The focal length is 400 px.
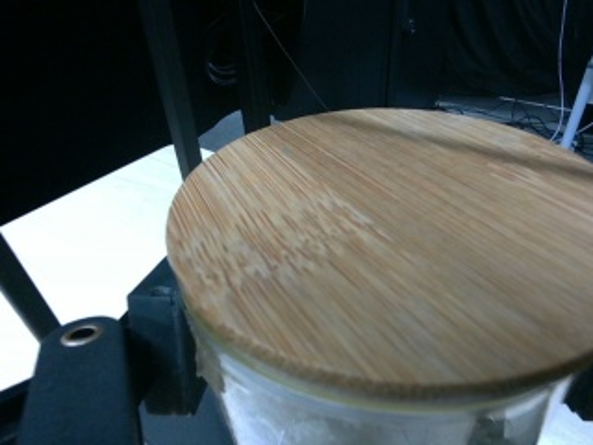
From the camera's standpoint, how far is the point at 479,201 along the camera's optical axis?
3.10 inches

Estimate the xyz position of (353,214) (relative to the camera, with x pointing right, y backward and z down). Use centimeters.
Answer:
(1.1, -7.8, -0.2)

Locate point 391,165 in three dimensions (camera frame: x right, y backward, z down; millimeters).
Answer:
(22, -91, -13)

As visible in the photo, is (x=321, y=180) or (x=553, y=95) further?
(x=553, y=95)

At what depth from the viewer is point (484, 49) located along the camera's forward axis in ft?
5.88

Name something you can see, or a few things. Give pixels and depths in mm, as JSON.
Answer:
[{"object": "bamboo lid", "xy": [408, 245], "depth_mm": 70}]

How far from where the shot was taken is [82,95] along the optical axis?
3.732 ft

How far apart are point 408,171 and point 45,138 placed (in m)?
1.22

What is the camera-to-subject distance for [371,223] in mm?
76

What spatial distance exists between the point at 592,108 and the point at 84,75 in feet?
6.00

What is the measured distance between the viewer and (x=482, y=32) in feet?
5.78

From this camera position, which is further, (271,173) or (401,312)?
(271,173)

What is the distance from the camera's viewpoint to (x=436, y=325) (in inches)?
2.25

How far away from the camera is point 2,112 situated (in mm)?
989

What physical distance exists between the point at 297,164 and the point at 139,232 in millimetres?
332

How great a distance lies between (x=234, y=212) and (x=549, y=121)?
2.11m

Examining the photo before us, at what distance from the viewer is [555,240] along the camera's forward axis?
0.224 feet

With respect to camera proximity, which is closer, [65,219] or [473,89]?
[65,219]
